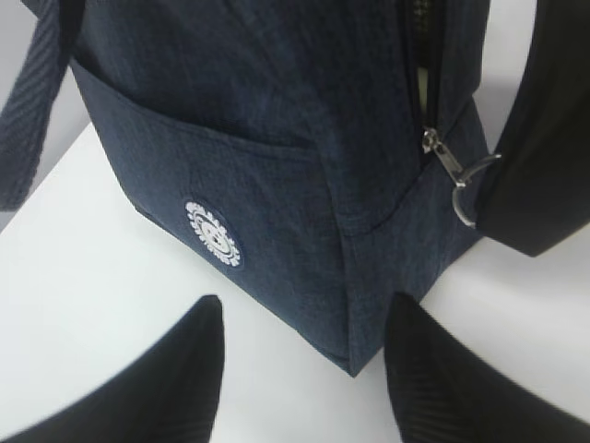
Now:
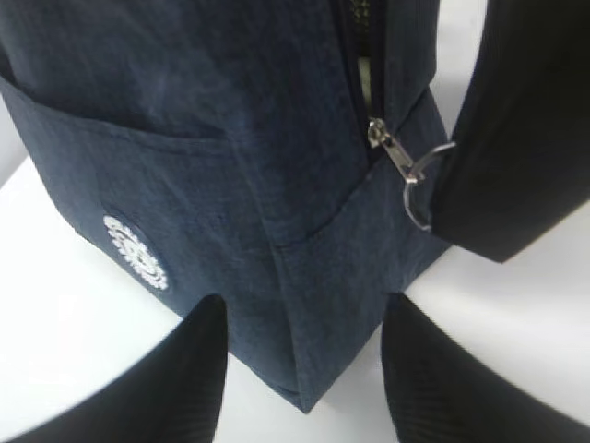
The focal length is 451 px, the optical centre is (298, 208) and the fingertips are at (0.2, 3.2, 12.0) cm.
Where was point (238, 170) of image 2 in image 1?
[322, 174]
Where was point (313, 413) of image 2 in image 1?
[358, 376]
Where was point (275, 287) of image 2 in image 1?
[340, 269]
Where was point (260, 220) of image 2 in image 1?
[333, 213]
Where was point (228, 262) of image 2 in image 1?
[301, 247]
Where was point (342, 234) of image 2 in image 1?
[398, 227]
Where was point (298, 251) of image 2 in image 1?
[363, 241]
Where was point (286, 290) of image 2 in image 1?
[350, 272]
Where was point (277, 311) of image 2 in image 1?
[338, 290]
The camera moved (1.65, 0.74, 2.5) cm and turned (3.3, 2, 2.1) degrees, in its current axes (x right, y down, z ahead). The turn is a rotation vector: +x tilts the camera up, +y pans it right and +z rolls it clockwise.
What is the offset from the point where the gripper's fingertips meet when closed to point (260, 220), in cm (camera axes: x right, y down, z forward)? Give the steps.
In image 1: (333, 213)
Lens distortion: small
With the camera's turn undone = (333, 213) rotated by (-3.3, -2, -2.1) degrees = (318, 238)
Shift in x = 318 − 260 = 58 px
Pixels from centre = 318 − 298 = 20 px
Depth = (focal length × move right − pixels from centre × move ahead) / shift = (451 × 1.65 − 20 × 2.5) / 58 = (744.15 − 50) / 58 = 694.15 / 58 = 12.0 cm
Right of the camera = (x − centre x) × depth / focal length = (260 − 298) × 12.0 / 451 = -1.0 cm
Down from the camera = (y − centre y) × depth / focal length = (220 − 208) × 12.0 / 451 = 0.3 cm
Offset = (right, down, depth) − fingertips = (-1.0, 0.3, 12.0) − (0.2, 3.2, 12.0) = (-1.2, -2.9, 0.0) cm
Would closing now pinch that exact spot? no
